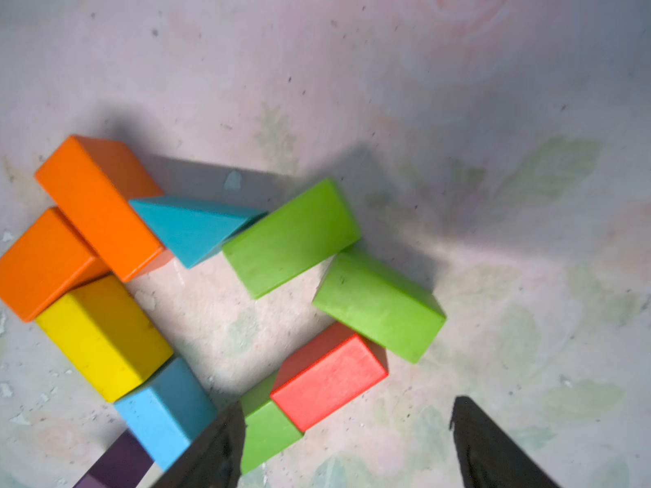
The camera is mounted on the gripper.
Report the depth value at the yellow brick seen at (104, 338). I need it in centimeters. Return JSON. Answer: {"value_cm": 15.4}
So how much further back is the light-blue brick seen at (168, 411) than the green brick seen at (291, 237), then (centimeters)? Return JSON. Answer: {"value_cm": 3.4}
Estimate the extra distance from the camera to the spot at pixel (53, 391) compared with the spot at pixel (120, 38). I need it in centimeters. Return JSON. Answer: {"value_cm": 5.5}
Guess how far the teal triangle seen at (193, 228) is from the lens. I need it in centimeters. Return JSON. Answer: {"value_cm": 13.3}
Camera-to-red brick seen at (329, 376) range (centimeters)? Return JSON. Answer: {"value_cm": 14.5}
What distance separates the teal triangle seen at (193, 228) from the light-blue brick seen at (168, 411) (centimeters)? Return JSON. Answer: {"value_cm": 10.5}
Please report the distance between the lens and the spot at pixel (424, 265). I need it in centimeters. Return JSON. Answer: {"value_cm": 15.5}
Compare the spot at pixel (617, 447) with the spot at pixel (343, 142): which one is closer to the camera? Return JSON. Answer: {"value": "spot at pixel (343, 142)"}
